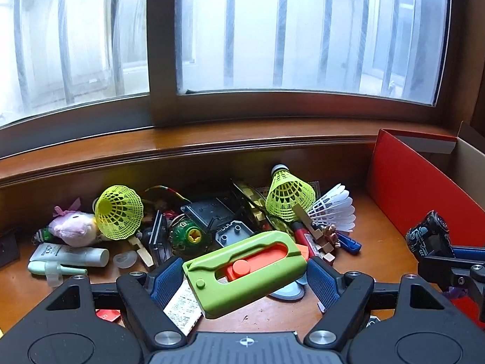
The wooden windowsill @ (265,133) has a depth from the camera of 37.7 centimeters.
For the white shuttlecock @ (335,209), the width is 5.0 centimeters.
The Euclidean distance from the yellow shuttlecock @ (288,190) to the wooden windowsill @ (265,133) measures 10.2 centimeters.
